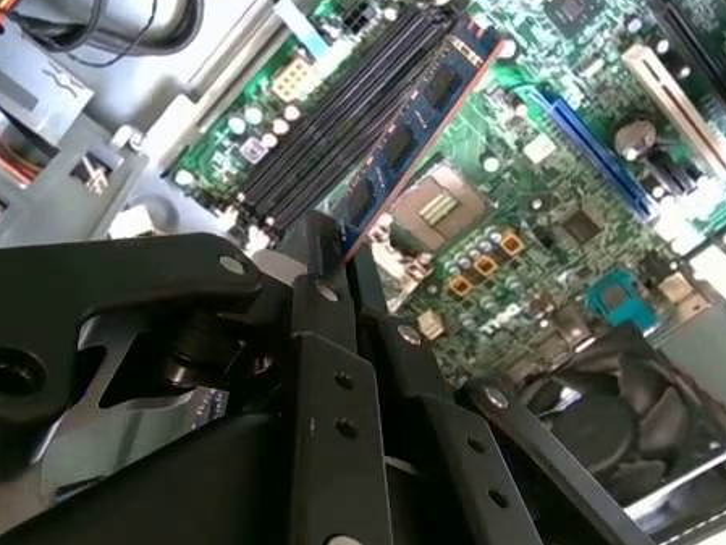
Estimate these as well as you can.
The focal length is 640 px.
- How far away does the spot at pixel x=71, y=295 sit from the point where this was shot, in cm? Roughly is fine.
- 8 cm
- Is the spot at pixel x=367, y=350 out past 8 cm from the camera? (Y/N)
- Y
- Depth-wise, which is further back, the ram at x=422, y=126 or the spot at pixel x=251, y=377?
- The ram at x=422, y=126
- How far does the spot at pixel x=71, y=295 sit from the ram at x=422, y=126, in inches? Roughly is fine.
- 3 in
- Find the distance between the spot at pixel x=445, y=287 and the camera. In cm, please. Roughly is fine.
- 38 cm
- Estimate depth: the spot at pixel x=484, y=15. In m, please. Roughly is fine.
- 0.30 m
